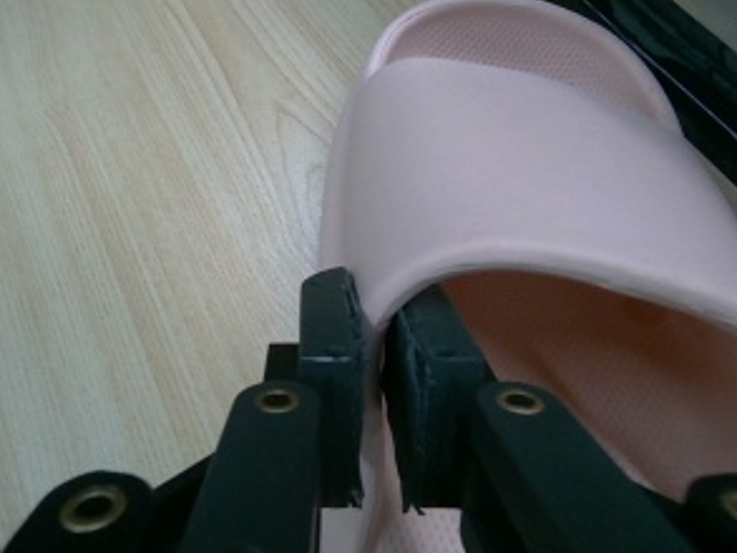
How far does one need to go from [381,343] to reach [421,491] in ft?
0.080

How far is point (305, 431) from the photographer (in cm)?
6.2

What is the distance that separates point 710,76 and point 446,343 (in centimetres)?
18.0

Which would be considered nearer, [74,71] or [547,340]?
[547,340]

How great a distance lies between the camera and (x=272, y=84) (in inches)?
8.03

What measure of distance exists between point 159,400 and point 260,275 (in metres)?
0.048

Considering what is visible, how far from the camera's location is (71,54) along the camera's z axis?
0.685 feet

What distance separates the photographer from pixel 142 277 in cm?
16.8

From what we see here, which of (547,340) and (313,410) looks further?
(547,340)

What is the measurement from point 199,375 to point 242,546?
115mm

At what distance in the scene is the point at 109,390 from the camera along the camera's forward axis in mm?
151

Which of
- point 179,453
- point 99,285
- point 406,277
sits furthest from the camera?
point 99,285

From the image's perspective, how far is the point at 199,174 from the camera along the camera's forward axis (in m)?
0.185

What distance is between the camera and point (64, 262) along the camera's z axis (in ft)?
0.554

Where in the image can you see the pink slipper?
(554, 177)

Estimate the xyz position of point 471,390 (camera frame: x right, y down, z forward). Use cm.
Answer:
(1.3, 1.5, 7.3)

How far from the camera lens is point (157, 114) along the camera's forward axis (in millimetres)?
196

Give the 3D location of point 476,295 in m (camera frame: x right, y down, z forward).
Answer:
(0.030, 0.005, 0.158)
